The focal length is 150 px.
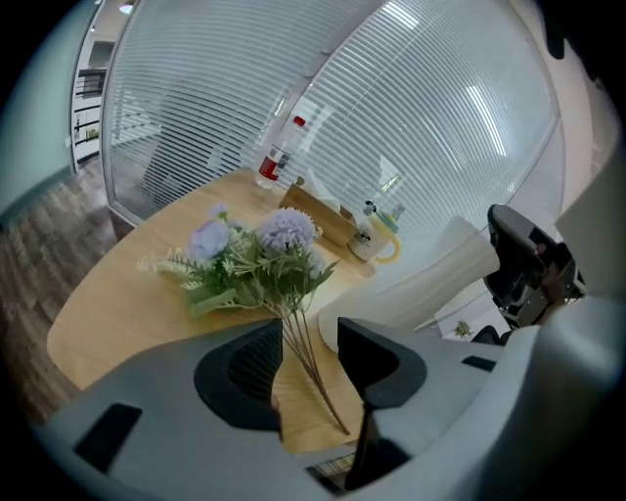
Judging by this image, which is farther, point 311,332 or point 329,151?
point 329,151

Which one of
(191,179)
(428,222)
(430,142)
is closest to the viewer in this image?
(430,142)

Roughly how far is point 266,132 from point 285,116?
0.261 ft

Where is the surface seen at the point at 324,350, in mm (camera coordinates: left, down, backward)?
(-18, 152, -193)

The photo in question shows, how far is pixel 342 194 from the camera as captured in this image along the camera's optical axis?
53.4 cm

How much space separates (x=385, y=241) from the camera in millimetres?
453

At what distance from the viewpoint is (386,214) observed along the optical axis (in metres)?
0.43

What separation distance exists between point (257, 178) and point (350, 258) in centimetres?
38.8

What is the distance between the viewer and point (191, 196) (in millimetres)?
237

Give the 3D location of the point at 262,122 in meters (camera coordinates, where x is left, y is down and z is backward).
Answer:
(0.161, -0.413, -0.381)

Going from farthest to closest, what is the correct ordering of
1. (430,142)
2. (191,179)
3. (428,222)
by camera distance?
(428,222), (191,179), (430,142)

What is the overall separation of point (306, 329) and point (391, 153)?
1.910ft

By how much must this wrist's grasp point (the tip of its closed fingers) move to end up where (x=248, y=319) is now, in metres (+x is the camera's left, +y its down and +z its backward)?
(0.090, 0.038, -0.062)

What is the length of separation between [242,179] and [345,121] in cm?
37.4

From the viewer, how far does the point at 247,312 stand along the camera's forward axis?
0.18 m

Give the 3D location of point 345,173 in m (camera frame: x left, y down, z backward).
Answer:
(-0.120, -0.269, -0.485)

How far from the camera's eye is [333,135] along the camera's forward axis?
1.341ft

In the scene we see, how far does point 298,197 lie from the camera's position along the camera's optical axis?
14.89 inches

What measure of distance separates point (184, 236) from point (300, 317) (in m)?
0.22

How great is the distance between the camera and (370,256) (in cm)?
49.5

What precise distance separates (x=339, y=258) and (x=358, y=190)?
28.5cm

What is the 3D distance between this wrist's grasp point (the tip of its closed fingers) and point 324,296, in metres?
0.17

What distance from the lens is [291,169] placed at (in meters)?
0.48

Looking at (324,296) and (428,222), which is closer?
(324,296)

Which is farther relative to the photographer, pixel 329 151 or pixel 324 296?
pixel 329 151

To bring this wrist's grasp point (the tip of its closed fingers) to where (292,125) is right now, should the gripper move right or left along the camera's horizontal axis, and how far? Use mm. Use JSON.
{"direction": "left", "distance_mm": 61}

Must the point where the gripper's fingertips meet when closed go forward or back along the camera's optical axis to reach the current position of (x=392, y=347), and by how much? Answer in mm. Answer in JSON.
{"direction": "back", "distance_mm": 57}
